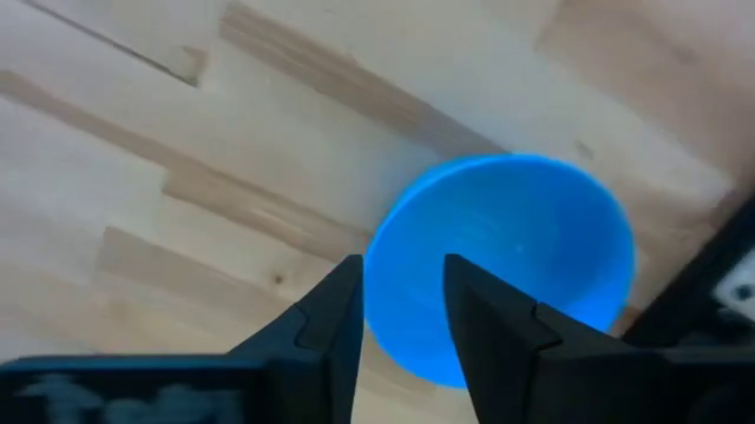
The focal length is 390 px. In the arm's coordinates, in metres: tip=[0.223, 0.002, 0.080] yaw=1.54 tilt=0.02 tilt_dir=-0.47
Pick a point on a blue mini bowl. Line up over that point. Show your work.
Blue mini bowl: pixel (505, 265)
Where the gripper would land: (398, 181)
Gap right in the picture ≈ 0.057 m
Gap up in the picture ≈ -0.045 m
Picture right, in the arm's axes = (cos(yaw), sin(yaw)) = (cos(1.54), sin(1.54)) = (0.031, 1.000)
Picture up, in the arm's axes = (-sin(yaw), cos(yaw)) = (-1.000, 0.031)
Move = gap right × picture right + gap up × picture up = 0.057 × (0.031, 1.000) + (-0.045) × (-1.000, 0.031) = (0.047, 0.056) m
Goal = tip + move = (0.223, 0.002) + (0.047, 0.056) = (0.270, 0.058) m
Distance to move = √(0.047² + 0.056²) = 0.073 m
Lined up before moving (within 0.02 m)? 0.073 ≥ 0.02, so no
